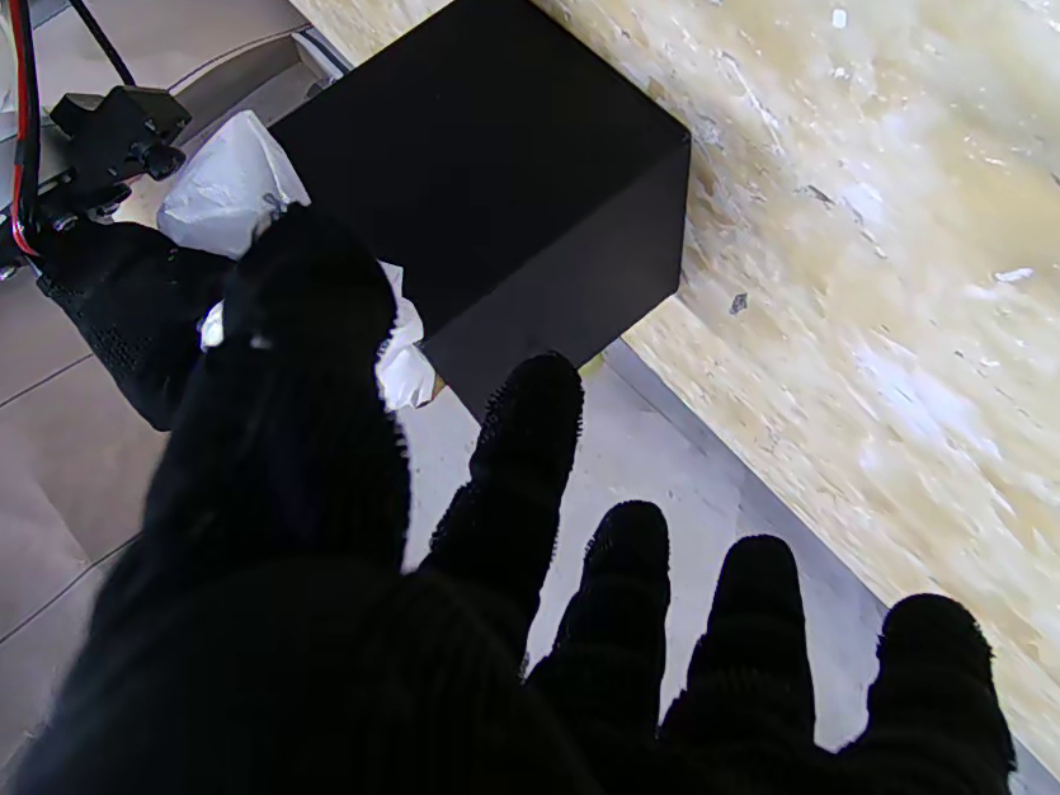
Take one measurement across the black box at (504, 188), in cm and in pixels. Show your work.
Physical size ≈ 13.2 cm
Opposite edges: (400, 265), (639, 90)
Size in the image = √((639 − 400)² + (265 − 90)²) = 296 px
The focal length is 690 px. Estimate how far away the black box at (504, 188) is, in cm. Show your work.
Depth = focal length × physical size / size in the image = 690 × 13.2 / 296 = 30.8 cm
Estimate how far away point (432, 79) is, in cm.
32.8
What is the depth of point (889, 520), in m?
0.392
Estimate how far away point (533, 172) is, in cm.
30.1
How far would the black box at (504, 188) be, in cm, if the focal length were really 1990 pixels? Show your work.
Depth = focal length × physical size / size in the image = 1990 × 13.2 / 296 = 88.7 cm
